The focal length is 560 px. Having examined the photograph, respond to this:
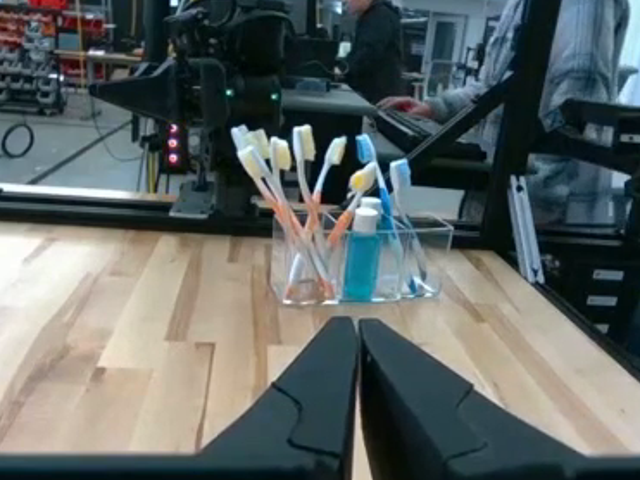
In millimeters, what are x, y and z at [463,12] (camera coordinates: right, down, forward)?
(859, -1366, 3377)

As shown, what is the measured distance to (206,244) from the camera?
534 mm

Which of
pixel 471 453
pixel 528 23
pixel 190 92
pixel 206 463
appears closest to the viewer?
pixel 206 463

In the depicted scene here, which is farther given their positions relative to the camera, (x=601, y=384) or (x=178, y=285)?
(x=178, y=285)

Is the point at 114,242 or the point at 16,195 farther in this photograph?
the point at 16,195

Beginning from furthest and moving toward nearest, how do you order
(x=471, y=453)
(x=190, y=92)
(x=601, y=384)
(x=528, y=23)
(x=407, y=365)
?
1. (x=528, y=23)
2. (x=190, y=92)
3. (x=601, y=384)
4. (x=407, y=365)
5. (x=471, y=453)

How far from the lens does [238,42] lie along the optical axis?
1.780 ft

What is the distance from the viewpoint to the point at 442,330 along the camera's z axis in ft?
1.425

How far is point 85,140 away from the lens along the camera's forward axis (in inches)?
137.55

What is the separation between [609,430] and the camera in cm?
34.9

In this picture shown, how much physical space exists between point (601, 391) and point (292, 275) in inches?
9.64

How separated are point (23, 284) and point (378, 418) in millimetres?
430

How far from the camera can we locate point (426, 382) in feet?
0.251

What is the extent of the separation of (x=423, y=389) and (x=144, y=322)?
1.202 feet

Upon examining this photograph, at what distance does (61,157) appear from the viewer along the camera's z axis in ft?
10.262

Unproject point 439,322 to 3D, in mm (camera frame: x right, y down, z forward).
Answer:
(94, 65, 448)

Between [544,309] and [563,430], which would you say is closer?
[563,430]

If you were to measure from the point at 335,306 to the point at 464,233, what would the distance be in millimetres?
282

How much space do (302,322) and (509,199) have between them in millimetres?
386

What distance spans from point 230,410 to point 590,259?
1.762 ft

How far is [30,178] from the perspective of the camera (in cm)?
281.3

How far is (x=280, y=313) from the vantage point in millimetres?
436

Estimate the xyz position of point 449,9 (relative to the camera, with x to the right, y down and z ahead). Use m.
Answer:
(0.774, -1.385, 3.371)
